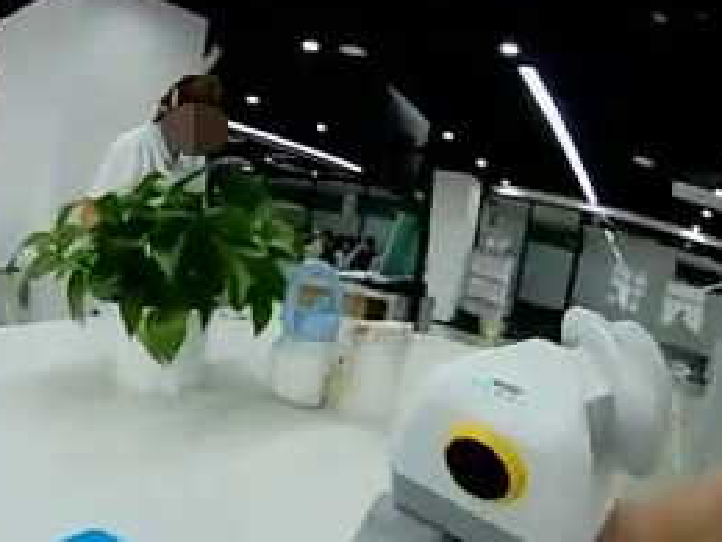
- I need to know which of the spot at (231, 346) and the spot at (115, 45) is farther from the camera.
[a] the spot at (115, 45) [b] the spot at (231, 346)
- a
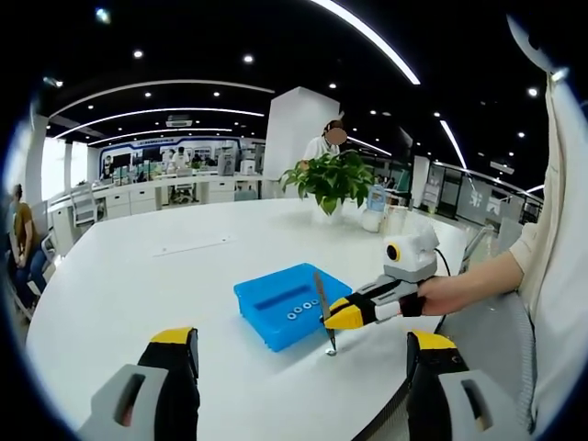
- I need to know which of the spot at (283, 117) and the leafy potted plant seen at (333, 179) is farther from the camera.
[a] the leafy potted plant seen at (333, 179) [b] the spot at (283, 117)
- b
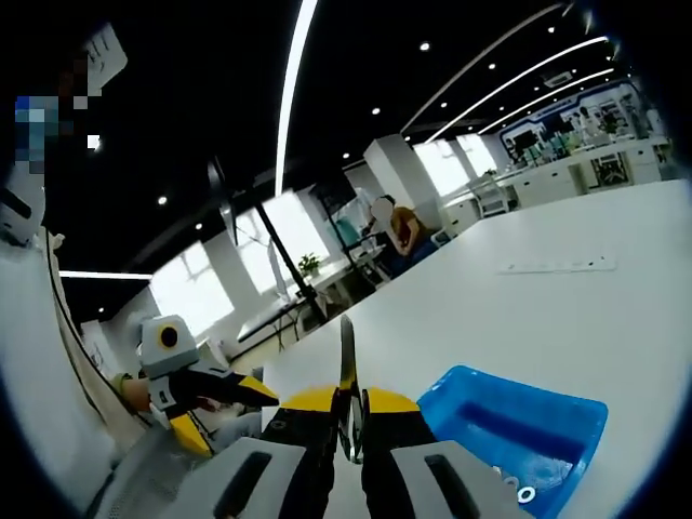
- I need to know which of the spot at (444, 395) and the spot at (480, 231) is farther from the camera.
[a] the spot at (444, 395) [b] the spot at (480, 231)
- b
